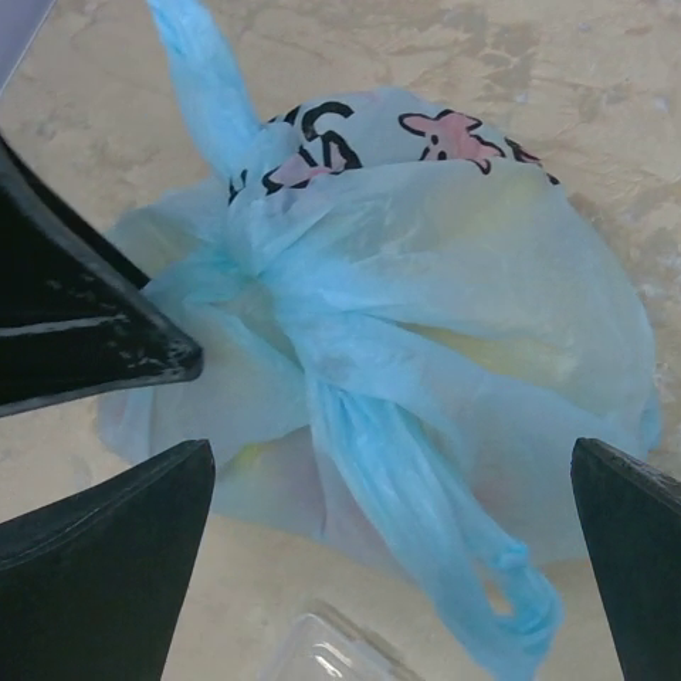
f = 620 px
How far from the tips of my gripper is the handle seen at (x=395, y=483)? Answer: ~35 millimetres.
